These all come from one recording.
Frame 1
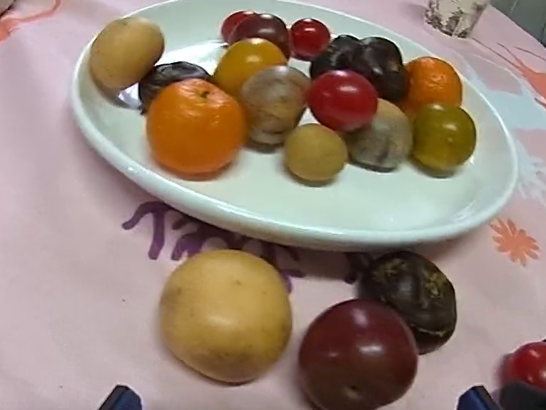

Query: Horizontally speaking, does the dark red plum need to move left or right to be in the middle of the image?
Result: left
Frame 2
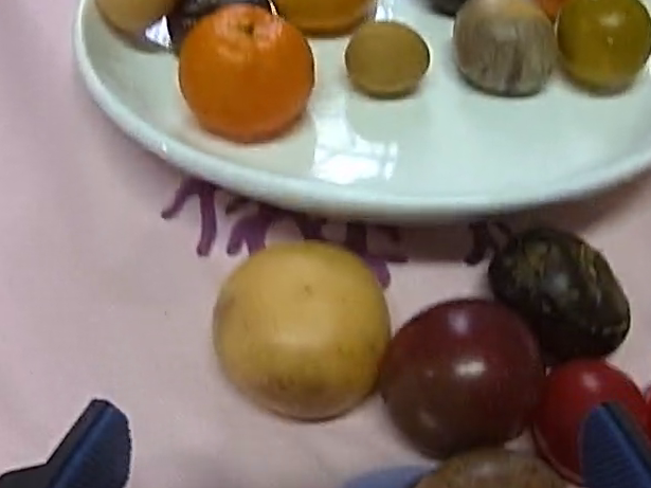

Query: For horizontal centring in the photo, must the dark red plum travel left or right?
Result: left
